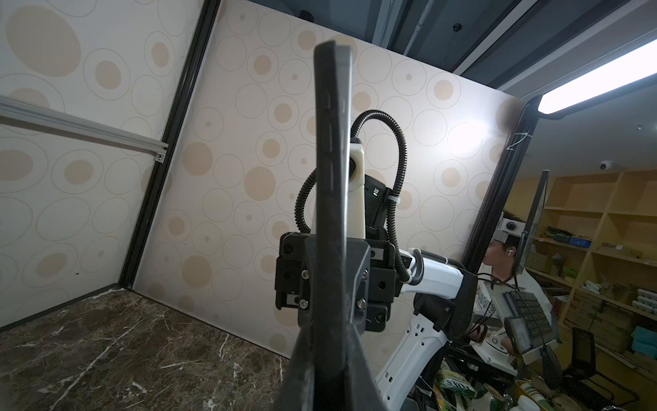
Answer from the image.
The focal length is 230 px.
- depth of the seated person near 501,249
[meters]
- 0.696 m
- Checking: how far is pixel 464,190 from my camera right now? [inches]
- 28.2 in
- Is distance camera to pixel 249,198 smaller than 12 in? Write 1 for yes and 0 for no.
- 0
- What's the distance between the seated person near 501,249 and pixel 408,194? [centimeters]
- 31.7 cm
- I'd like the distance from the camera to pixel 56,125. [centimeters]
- 45.6 cm
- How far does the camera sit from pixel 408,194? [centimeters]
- 72.6 cm
